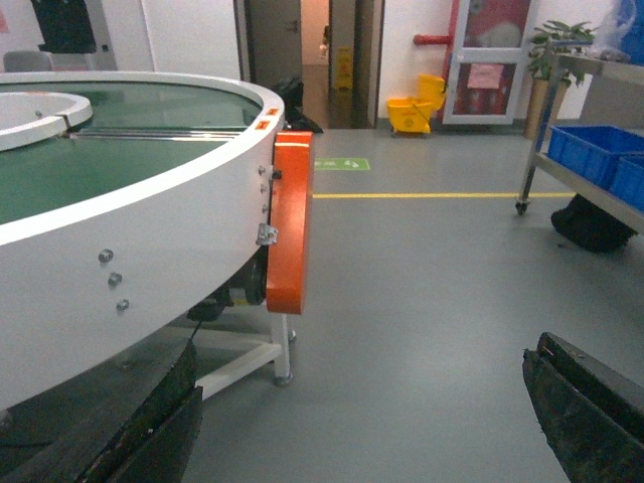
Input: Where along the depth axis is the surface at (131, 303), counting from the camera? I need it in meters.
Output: roughly 0.632 m
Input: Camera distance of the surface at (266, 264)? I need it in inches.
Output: roughly 38.5 in
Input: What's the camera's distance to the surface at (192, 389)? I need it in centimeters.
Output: roughly 12.2 cm
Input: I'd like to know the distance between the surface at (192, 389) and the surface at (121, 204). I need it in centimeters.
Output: roughly 53.9 cm
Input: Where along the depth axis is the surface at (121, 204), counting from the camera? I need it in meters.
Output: roughly 0.582 m
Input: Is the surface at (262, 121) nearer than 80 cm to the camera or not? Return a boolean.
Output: false
